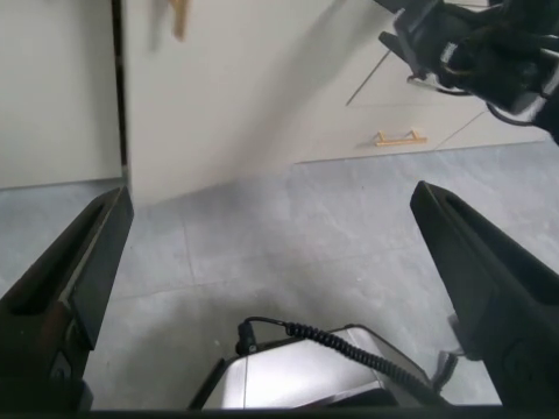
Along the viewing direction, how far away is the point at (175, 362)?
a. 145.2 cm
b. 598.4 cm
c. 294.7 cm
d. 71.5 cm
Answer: d
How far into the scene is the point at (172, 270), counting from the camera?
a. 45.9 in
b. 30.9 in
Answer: b
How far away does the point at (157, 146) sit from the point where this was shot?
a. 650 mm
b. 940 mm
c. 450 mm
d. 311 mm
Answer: a
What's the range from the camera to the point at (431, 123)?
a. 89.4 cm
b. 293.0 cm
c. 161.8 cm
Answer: a
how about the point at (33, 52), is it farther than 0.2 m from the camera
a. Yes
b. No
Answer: a
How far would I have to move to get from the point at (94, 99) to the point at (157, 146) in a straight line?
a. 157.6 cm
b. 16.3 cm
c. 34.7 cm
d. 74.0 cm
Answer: b
